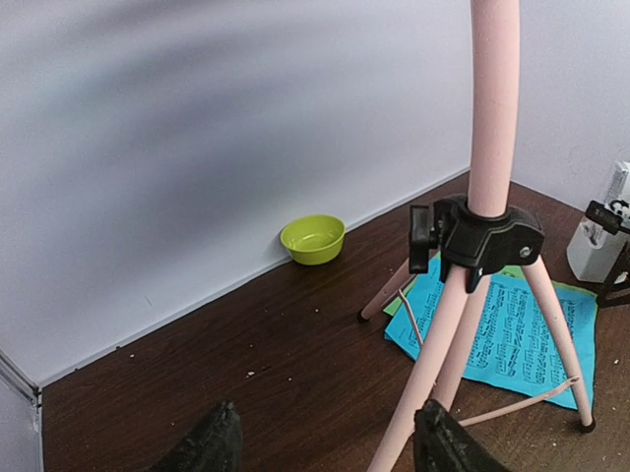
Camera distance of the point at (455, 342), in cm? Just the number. 20.2
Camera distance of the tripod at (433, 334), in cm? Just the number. 15.0
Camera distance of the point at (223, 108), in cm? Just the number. 45.7
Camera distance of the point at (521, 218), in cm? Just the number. 14.2
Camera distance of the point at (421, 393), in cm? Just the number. 15.3
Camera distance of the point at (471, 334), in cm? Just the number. 19.6
